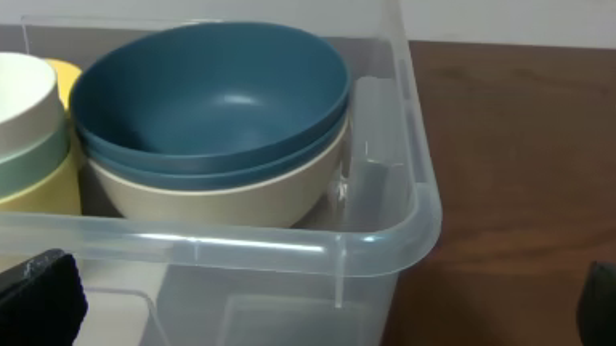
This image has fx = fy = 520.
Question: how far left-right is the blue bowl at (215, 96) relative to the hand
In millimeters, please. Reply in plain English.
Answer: My estimate is 80mm left.

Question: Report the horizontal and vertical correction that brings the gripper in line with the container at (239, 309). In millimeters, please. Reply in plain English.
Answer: The move is 29mm left and 68mm down.

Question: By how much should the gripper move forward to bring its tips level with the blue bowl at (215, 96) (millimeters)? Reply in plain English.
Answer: 278mm from the fingertips.

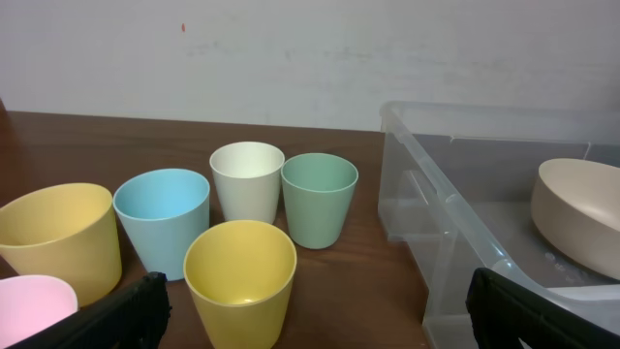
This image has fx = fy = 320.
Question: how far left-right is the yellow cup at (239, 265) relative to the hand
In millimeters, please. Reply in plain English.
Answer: My estimate is 59mm left.

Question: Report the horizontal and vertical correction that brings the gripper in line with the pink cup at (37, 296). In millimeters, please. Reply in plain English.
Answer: The move is 167mm left and 78mm down.

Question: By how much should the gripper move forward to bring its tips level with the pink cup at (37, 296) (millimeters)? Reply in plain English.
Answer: 67mm from the fingertips.

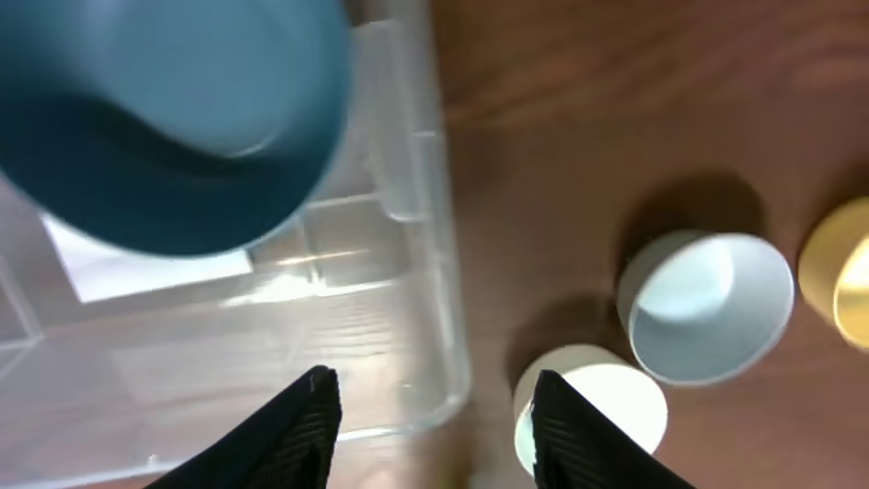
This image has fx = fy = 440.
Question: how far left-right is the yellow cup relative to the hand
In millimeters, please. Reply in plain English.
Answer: My estimate is 290mm right.

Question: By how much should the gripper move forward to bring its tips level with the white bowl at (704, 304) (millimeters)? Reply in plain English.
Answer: 234mm from the fingertips.

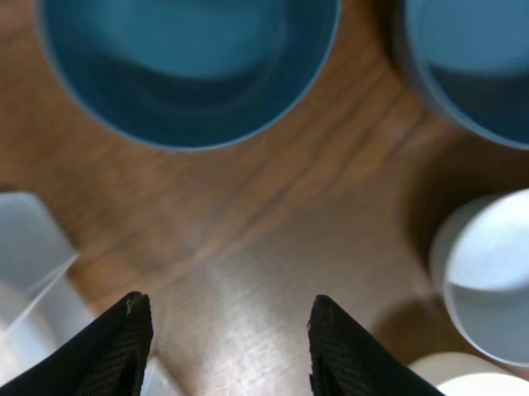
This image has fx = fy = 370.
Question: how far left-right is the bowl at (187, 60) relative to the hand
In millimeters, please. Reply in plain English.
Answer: My estimate is 29mm left.

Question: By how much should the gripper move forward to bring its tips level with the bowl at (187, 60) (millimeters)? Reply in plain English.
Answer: 206mm from the fingertips.

